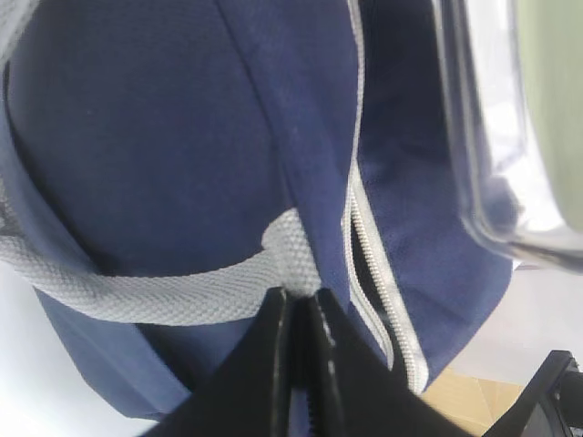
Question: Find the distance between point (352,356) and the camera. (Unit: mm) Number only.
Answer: 84

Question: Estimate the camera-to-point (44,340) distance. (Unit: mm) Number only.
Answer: 248

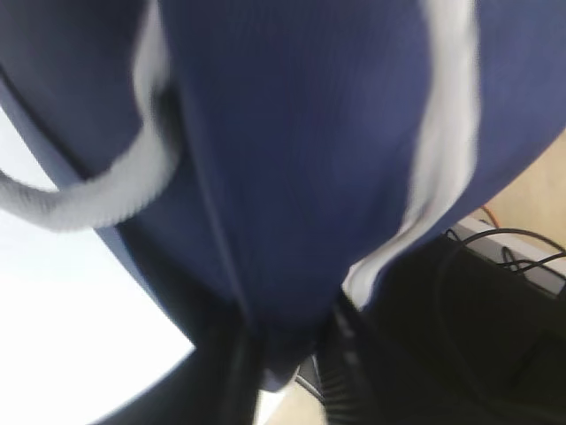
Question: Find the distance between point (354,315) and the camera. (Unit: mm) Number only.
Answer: 95

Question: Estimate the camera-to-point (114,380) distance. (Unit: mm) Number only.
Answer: 282

